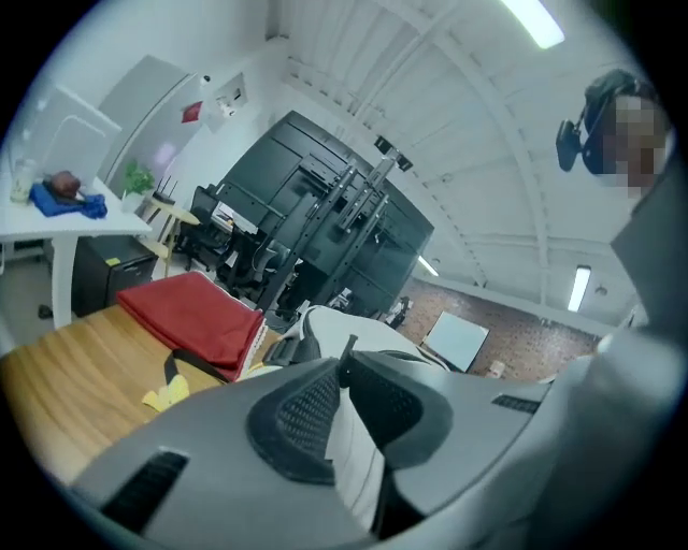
[request] Is distance camera to the surface at 304,127 smaller than 30 centimetres? Yes or no?
[reply] No
[request] Find which of the surface at 420,215 and the surface at 433,198 lies farther from the camera.
[reply] The surface at 433,198
[request] What's the z-distance of the surface at 438,305 from the camera?
[reply] About 459.5 centimetres
[request] i need the depth for the surface at 345,300
[reply] About 330.3 centimetres
[request] what depth is the surface at 395,198 at
[reply] About 95.8 centimetres
[request] Please report the distance between the lens and the surface at 415,242.
[reply] About 103.4 centimetres
[request] How much is the distance from the surface at 415,242 to the surface at 438,305?
[reply] About 449.5 centimetres
